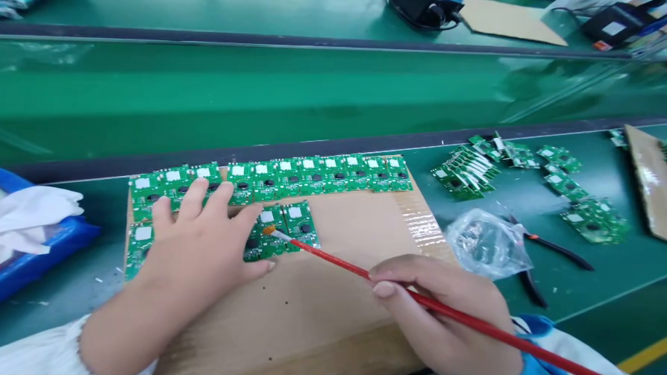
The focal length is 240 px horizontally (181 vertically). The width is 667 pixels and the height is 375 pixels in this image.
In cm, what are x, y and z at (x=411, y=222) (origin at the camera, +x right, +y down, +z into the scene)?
(9.9, 5.9, 32.9)

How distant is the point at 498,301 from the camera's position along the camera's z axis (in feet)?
0.505

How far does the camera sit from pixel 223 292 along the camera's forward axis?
177mm

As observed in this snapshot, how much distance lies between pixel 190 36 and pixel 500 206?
2.219 feet

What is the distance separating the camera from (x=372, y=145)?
390mm

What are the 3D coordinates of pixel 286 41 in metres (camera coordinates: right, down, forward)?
(-0.097, -0.399, 0.446)

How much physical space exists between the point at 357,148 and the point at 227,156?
0.200 metres

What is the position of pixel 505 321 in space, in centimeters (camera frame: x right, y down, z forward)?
(9.3, 9.7, 15.0)

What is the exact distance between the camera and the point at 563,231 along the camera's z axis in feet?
1.507

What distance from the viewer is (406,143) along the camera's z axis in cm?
41.7

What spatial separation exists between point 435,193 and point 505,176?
0.527ft

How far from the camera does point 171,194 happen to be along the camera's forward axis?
0.244 meters

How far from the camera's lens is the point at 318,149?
355 millimetres

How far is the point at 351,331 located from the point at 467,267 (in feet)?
0.575

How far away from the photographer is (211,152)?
12.10 inches

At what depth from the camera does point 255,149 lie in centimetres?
31.9
